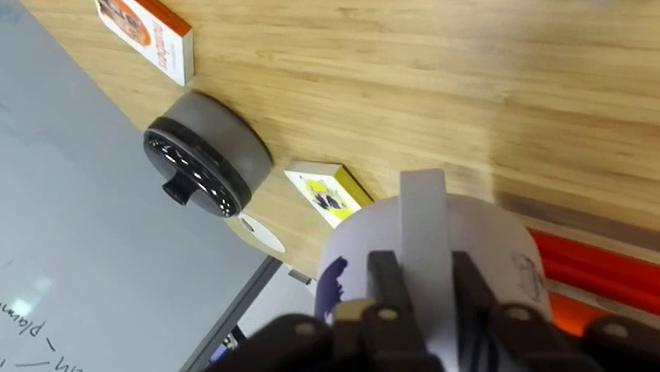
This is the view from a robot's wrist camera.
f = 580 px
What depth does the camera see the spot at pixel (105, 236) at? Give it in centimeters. 133.8 centimeters.
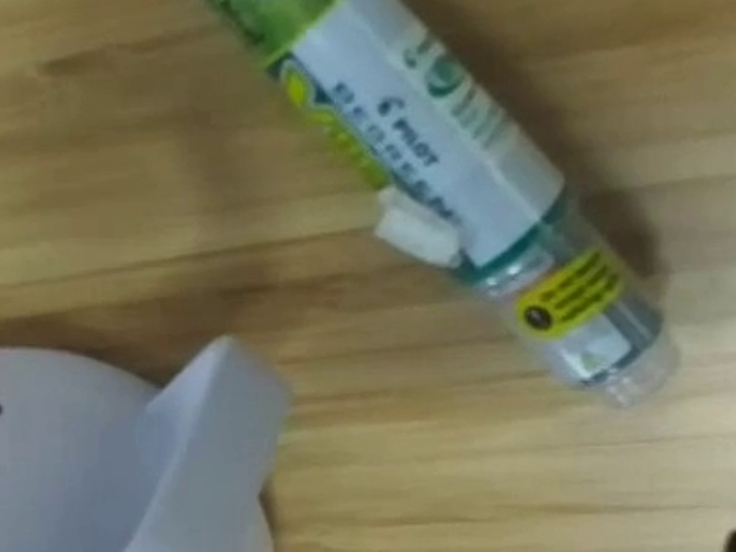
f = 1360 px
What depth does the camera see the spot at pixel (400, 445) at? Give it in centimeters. 26.4 centimeters.
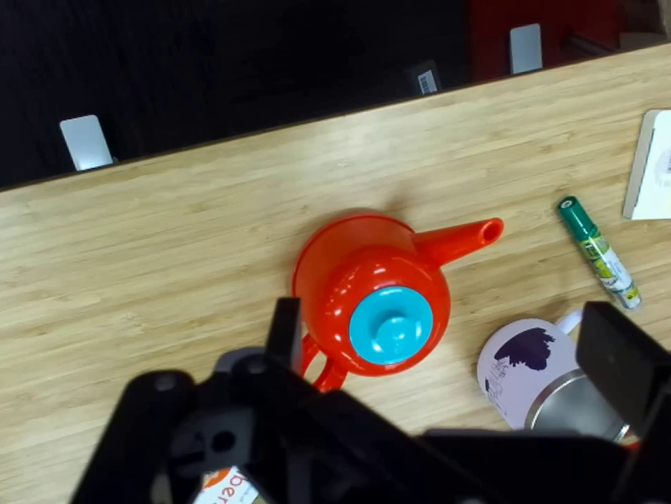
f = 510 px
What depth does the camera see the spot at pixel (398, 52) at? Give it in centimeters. 136.5 centimeters.
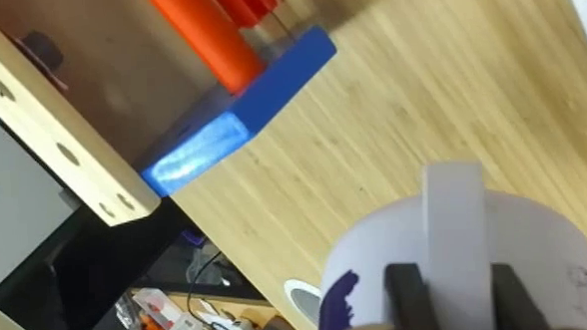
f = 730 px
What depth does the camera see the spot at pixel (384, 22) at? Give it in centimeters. 34.7 centimeters.
